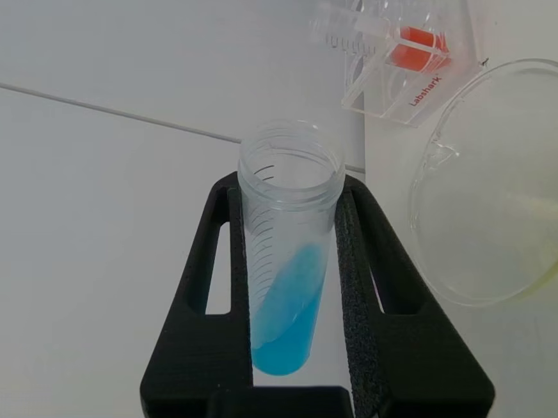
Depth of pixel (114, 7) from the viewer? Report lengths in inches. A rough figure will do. Looks like 18 inches.
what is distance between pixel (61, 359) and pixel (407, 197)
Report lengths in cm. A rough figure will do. Close to 33 centimeters.
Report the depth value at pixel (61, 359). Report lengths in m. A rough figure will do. 0.32 meters from the camera.
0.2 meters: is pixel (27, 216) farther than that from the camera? yes
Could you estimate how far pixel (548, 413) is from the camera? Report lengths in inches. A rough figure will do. 9 inches, roughly.
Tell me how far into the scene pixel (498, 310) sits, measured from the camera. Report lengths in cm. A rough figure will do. Roughly 27 centimeters.
